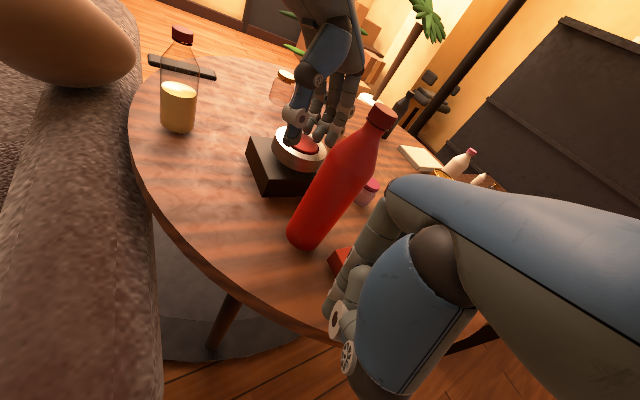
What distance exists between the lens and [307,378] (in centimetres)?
97.0

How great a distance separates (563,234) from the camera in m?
0.07

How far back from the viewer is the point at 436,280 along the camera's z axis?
10.1 centimetres

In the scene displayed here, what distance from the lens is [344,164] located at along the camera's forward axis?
29.9 cm

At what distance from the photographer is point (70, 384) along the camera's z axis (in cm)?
22.7

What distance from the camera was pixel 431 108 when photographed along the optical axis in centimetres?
212.9

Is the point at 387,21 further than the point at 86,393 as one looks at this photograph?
Yes

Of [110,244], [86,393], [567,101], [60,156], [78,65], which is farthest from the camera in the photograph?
[567,101]

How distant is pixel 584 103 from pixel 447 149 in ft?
3.17

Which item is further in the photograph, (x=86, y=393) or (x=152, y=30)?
(x=152, y=30)

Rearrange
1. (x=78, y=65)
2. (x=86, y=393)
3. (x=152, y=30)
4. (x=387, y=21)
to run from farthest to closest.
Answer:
(x=387, y=21), (x=152, y=30), (x=78, y=65), (x=86, y=393)

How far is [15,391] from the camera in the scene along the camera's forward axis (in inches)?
8.33

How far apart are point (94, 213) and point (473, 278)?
449 mm

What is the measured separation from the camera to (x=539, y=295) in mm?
64

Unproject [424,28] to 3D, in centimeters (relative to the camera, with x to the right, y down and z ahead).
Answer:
(96.4, -158.1, 221.0)

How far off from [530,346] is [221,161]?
1.637ft

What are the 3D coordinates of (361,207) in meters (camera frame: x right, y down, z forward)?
(0.100, 0.018, 0.580)

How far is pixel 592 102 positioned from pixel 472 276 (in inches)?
99.09

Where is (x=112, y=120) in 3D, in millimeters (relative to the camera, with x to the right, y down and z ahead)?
(-404, -155, 467)

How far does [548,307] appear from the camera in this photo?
0.06m

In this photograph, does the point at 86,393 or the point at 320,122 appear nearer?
the point at 86,393

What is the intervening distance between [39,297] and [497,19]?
254.7 cm

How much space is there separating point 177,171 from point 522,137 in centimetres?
251.2
